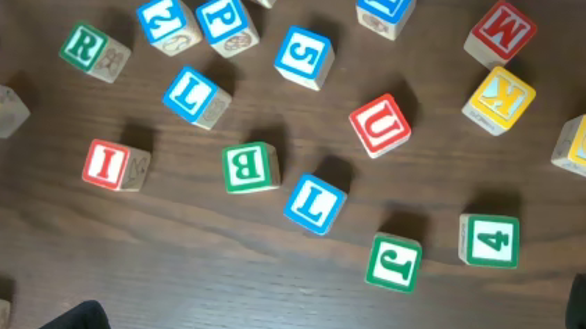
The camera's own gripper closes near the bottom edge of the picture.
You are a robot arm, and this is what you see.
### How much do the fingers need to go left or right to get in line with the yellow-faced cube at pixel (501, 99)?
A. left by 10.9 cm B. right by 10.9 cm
B. right by 10.9 cm

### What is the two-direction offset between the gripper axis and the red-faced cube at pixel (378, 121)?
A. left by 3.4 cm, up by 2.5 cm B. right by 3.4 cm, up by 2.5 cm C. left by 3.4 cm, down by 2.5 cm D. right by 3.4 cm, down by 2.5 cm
D. right by 3.4 cm, down by 2.5 cm

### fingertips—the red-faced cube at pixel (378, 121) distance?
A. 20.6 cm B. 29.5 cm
A. 20.6 cm

